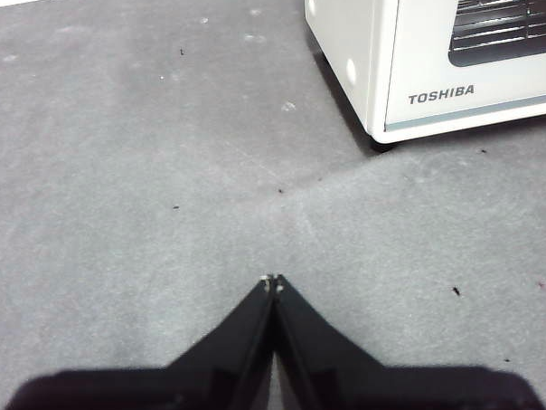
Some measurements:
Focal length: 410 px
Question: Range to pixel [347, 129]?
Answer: 32.6 cm, roughly.

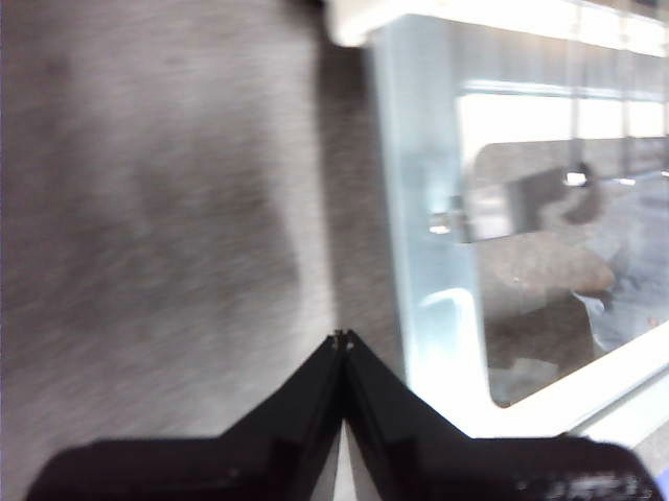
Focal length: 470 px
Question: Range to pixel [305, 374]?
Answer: 10.2 cm, roughly.

